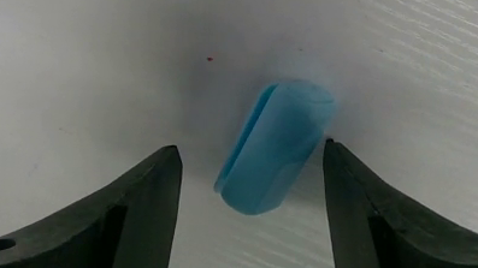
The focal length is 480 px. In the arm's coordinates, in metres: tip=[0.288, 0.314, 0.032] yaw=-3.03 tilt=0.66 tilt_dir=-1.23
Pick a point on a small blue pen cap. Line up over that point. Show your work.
Small blue pen cap: pixel (291, 114)
Where the gripper would land: (251, 154)
Offset right in the picture ≈ 0.013 m
Offset up in the picture ≈ 0.016 m
Picture right, in the arm's axes = (cos(yaw), sin(yaw)) = (cos(-3.03), sin(-3.03)) = (-0.994, -0.111)
Picture up, in the arm's axes = (-sin(yaw), cos(yaw)) = (0.111, -0.994)
Move = offset right × picture right + offset up × picture up = 0.013 × (-0.994, -0.111) + 0.016 × (0.111, -0.994) = (-0.011, -0.017) m
New position = tip + move = (0.288, 0.314) + (-0.011, -0.017) = (0.277, 0.297) m
Distance to move = √((-0.011)² + (-0.017)²) = 0.02025 m
Lined up to begin with (within 0.02 m)? 0.02025 ≥ 0.02, so no
